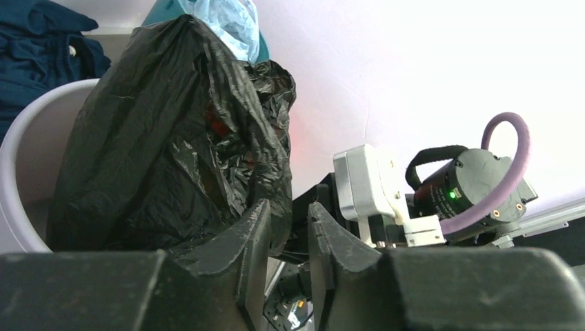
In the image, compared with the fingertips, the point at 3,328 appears lower.
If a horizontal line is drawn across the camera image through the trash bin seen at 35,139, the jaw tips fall below it.
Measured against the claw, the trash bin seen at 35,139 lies left.
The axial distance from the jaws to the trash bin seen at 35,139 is 10 centimeters.
